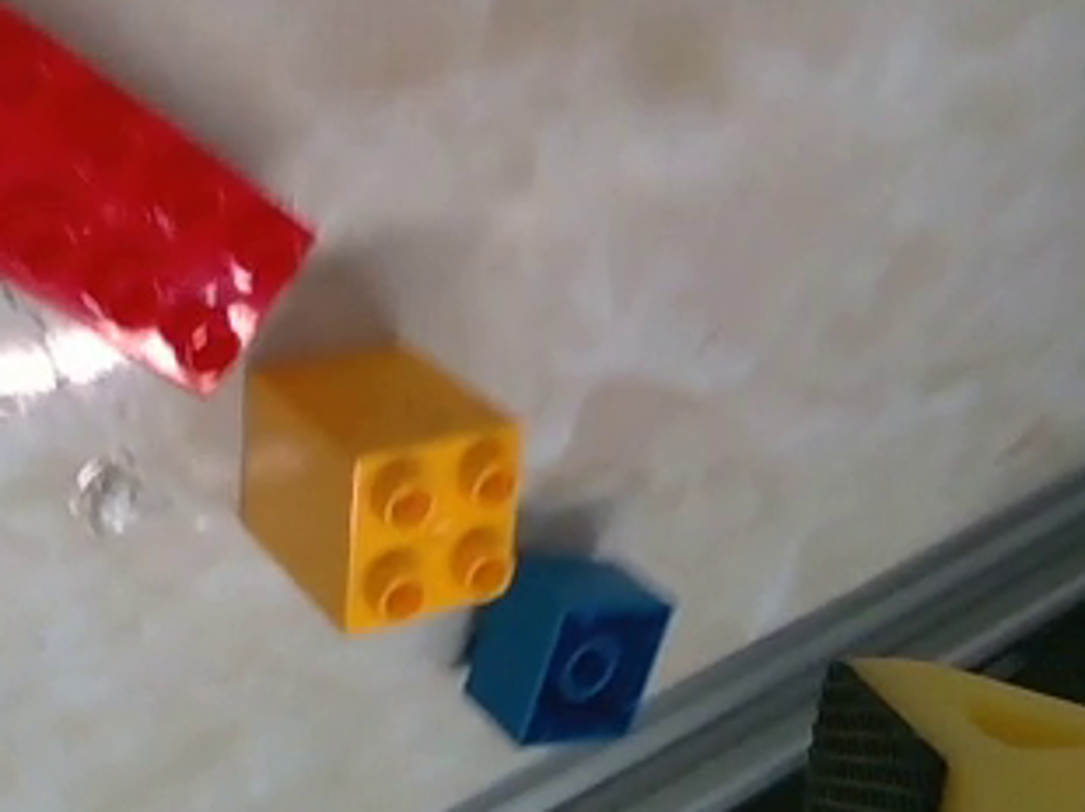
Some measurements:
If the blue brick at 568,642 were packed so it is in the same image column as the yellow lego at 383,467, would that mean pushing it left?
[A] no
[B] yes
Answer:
B
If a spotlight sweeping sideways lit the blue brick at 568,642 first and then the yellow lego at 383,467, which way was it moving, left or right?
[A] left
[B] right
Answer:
A
